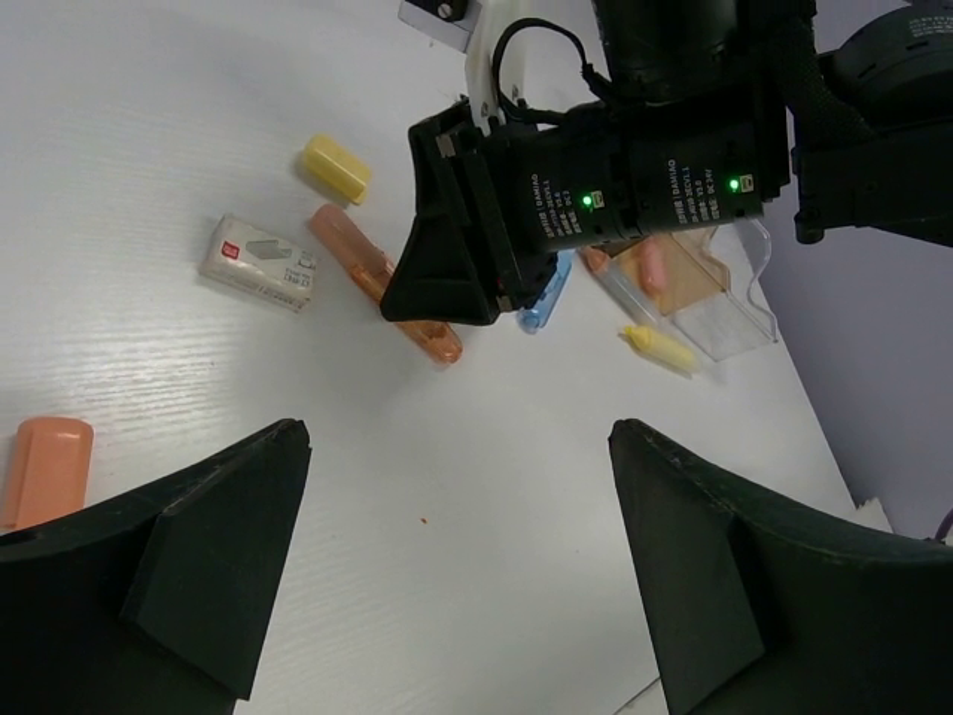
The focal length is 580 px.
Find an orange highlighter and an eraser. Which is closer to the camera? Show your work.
Orange highlighter: pixel (48, 477), depth: about 20.3 cm
Eraser: pixel (249, 259), depth: about 28.3 cm
Depths: 20.3 < 28.3
Closer to the camera: orange highlighter
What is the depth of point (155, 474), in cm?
23.9
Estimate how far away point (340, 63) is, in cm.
39.6
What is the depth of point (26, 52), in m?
0.266
